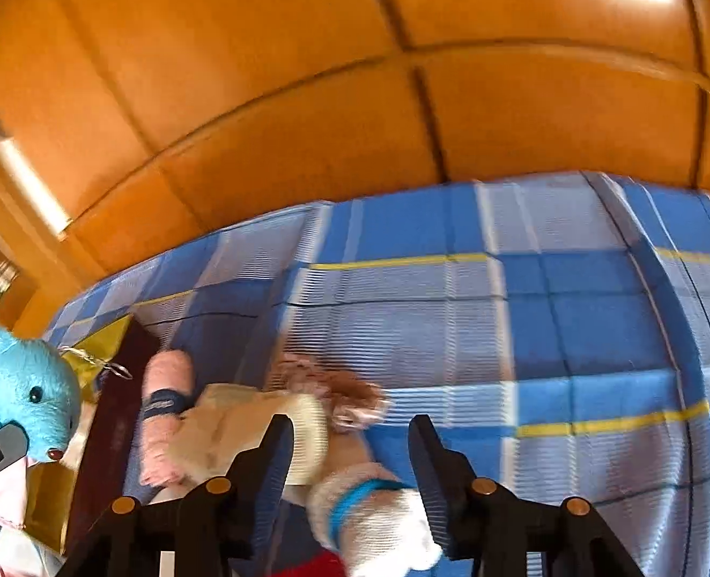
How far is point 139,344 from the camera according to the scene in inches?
11.75

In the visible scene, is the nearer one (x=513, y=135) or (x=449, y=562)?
(x=449, y=562)

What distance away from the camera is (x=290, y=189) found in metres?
0.437

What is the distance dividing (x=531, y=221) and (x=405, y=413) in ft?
0.701

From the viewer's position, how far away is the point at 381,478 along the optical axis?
12.9 centimetres

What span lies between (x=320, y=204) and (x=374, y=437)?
0.929 feet

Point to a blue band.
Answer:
[352, 500]

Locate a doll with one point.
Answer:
[28,394]

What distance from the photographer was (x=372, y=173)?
0.400m

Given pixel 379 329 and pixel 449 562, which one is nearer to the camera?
pixel 449 562

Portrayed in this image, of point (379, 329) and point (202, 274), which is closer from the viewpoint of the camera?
point (379, 329)

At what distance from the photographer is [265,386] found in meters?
0.236

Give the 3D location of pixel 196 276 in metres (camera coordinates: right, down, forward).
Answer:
(-0.211, -0.021, 0.405)

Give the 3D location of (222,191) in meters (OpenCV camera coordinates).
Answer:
(-0.197, -0.151, 0.455)

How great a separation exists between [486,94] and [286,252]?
286 mm

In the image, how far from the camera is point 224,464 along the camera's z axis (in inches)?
5.94

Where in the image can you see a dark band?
(165,404)

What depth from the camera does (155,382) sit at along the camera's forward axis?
22.9cm

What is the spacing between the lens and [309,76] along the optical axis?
0.318 m

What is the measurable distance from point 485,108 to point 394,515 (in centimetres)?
37.6
